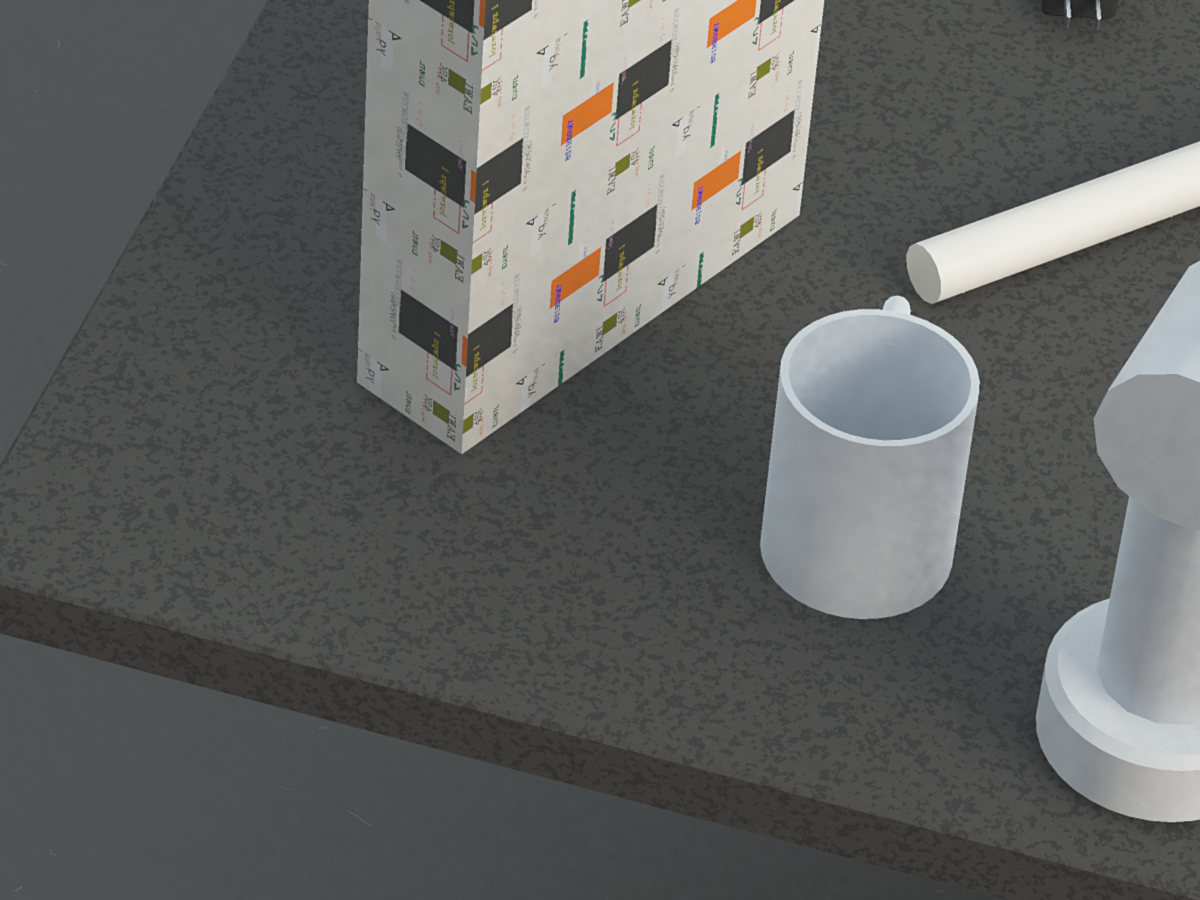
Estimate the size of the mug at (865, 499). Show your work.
True size ≈ 12.0 cm
Edges: (852, 617), (889, 298)
Size in the image = √((889 - 852)² + (617 - 298)²) = 321 px
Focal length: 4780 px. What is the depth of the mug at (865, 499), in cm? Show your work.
Distance = focal length × true size / size in the image = 4780 × 12.0 / 321 = 178.7 cm
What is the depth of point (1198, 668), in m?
1.67
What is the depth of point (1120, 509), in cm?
181.3
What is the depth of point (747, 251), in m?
1.91
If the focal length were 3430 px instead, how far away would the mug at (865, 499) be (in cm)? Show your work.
Distance = focal length × true size / size in the image = 3430 × 12.0 / 321 = 128.2 cm
